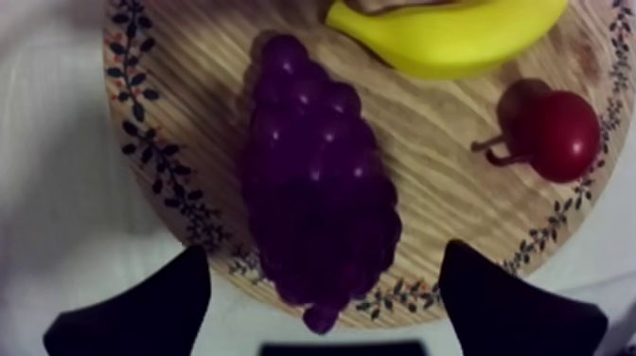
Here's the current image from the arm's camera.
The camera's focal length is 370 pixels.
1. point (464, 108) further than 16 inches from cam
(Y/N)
N
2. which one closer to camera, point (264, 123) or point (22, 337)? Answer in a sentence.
I'd say point (264, 123).
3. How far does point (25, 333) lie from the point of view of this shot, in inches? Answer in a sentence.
Point (25, 333) sits about 8.4 inches away.
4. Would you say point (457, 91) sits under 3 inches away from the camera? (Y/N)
N
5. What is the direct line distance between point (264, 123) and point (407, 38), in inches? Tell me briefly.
Straight line: 2.8 inches.
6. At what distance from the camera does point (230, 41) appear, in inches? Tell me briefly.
Around 6.2 inches.
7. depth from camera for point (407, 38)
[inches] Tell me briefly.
Roughly 5.7 inches.
